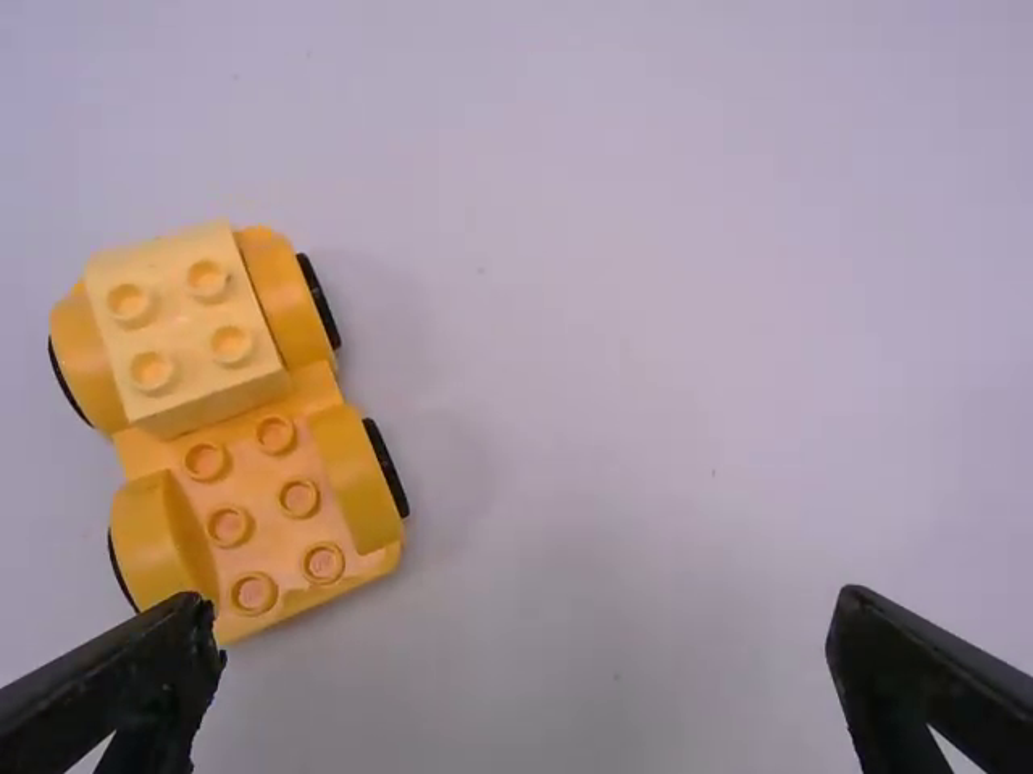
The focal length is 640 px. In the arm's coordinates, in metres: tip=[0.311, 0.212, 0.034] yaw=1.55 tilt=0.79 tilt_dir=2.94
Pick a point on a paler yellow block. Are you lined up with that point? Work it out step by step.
Paler yellow block: at (267, 508)
Going straight down, the gripper lands at: (475, 618)
Gap right in the image: about -0.050 m
Gap up in the image: about 0.024 m
Image right, in the arm's axes = (cos(yaw), sin(yaw)) = (cos(1.55), sin(1.55)) = (0.021, 1.000)
Image up, in the arm's axes = (-sin(yaw), cos(yaw)) = (-1.000, 0.021)
Move = gap right * image right + gap up * image up = -0.050 * (0.021, 1.000) + 0.024 * (-1.000, 0.021) = (-0.025, -0.049) m
Target = tip + move = (0.311, 0.212) + (-0.025, -0.049) = (0.286, 0.163) m
Length of the move = sqrt((-0.025)^2 + (-0.049)^2) = 0.055 m
Lined up (within 0.02 m)? 0.055 >= 0.02, so no
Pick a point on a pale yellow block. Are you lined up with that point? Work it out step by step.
Pale yellow block: at (184, 331)
Going straight down, the gripper lands at: (475, 618)
Gap right in the image: about -0.066 m
Gap up in the image: about 0.059 m
Image right, in the arm's axes = (cos(yaw), sin(yaw)) = (cos(1.55), sin(1.55)) = (0.021, 1.000)
Image up, in the arm's axes = (-sin(yaw), cos(yaw)) = (-1.000, 0.021)
Move = gap right * image right + gap up * image up = -0.066 * (0.021, 1.000) + 0.059 * (-1.000, 0.021) = (-0.060, -0.065) m
Target = tip + move = (0.311, 0.212) + (-0.060, -0.065) = (0.251, 0.147) m
Length of the move = sqrt((-0.060)^2 + (-0.065)^2) = 0.088 m
Lined up (within 0.02 m)? 0.088 >= 0.02, so no
